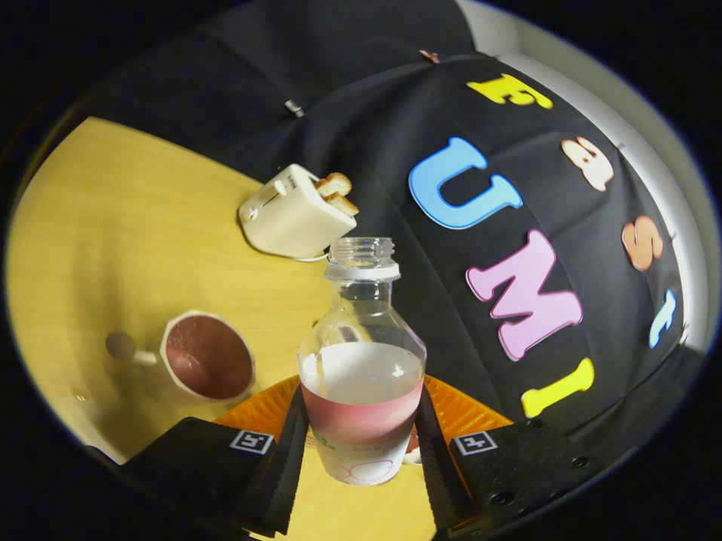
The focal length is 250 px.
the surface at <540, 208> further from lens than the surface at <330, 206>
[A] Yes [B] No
A
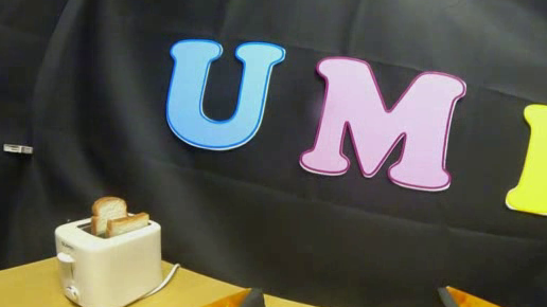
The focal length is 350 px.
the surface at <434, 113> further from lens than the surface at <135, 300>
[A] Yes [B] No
A
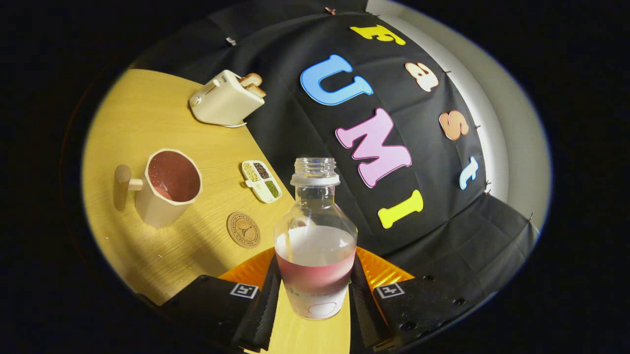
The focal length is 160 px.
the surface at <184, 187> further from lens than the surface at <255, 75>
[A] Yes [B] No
B
